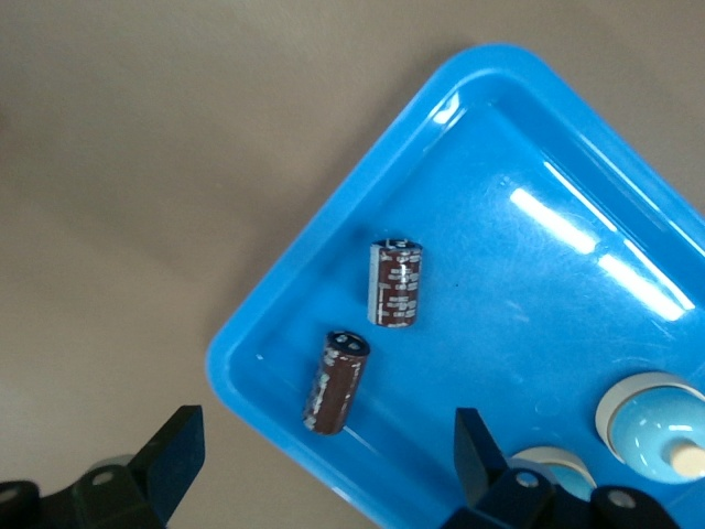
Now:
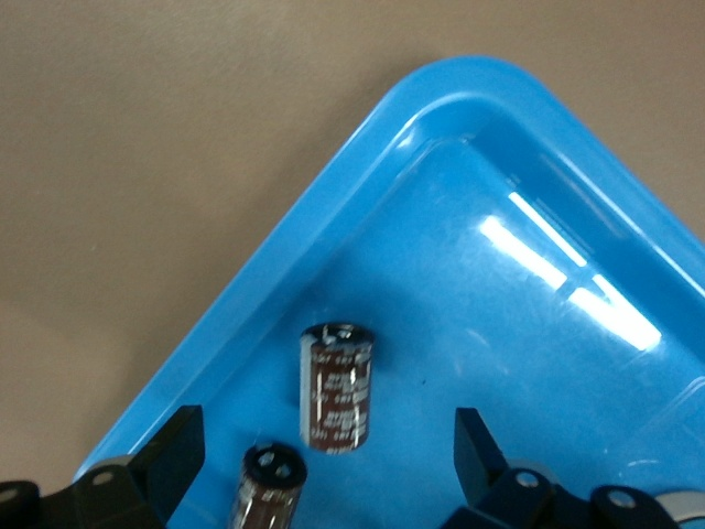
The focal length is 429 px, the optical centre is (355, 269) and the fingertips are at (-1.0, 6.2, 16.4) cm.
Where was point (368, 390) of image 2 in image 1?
[418, 285]
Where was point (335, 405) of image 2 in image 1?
[395, 291]
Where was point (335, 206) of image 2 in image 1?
[398, 151]
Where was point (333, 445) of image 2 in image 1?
[392, 322]
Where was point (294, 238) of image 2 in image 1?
[363, 180]
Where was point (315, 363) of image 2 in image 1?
[382, 261]
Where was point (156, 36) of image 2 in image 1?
[270, 31]
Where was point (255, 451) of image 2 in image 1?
[333, 333]
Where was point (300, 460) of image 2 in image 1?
[364, 341]
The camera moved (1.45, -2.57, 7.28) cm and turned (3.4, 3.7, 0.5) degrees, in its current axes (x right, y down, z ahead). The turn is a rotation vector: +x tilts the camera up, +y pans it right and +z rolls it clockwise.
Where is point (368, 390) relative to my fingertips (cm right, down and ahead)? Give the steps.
Match in image 1: (418, 285)
Lens distortion: small
Corrected for the turn = (418, 285) rotated by (-3.4, -3.7, -0.5) degrees = (390, 310)
Shift in y = 310 - 390 = -80 px
Pixels from centre = 310 - 269 = 41 px
Depth = (focal length × move down - pixels from centre × move ahead) / shift = (429 × (-2.57) - 41 × 7.28) / (-80) = (-1102.53 - 298.48) / (-80) = -1401.01 / (-80) = 17.5 cm
Right of the camera = (x - centre x) × depth / focal length = (368 - 355) × 17.5 / 429 = 0.5 cm
Down from the camera = (y - centre y) × depth / focal length = (390 - 269) × 17.5 / 429 = 4.9 cm
Offset = (right, down, depth) - fingertips = (0.5, 4.9, 17.5) - (-1.0, 6.2, 16.4) = (1.5, -1.3, 1.1) cm
Between the fingers? maybe
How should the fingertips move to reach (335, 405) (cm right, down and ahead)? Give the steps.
Match in image 1: (395, 291)
Lens distortion: small
Corrected for the turn = (395, 291) rotated by (-3.4, -3.7, -0.5) degrees = (368, 316)
Shift in y = 316 - 405 = -89 px
Pixels from centre = 316 - 269 = 47 px
Depth = (focal length × move down - pixels from centre × move ahead) / shift = (429 × (-2.57) - 47 × 7.28) / (-89) = (-1102.53 - 342.16) / (-89) = -1444.69 / (-89) = 16.2 cm
Right of the camera = (x - centre x) × depth / focal length = (335 - 355) × 16.2 / 429 = -0.8 cm
Down from the camera = (y - centre y) × depth / focal length = (405 - 269) × 16.2 / 429 = 5.1 cm
Offset = (right, down, depth) - fingertips = (-0.8, 5.1, 16.2) - (-1.0, 6.2, 16.4) = (0.2, -1.1, -0.2) cm
Between the fingers? maybe
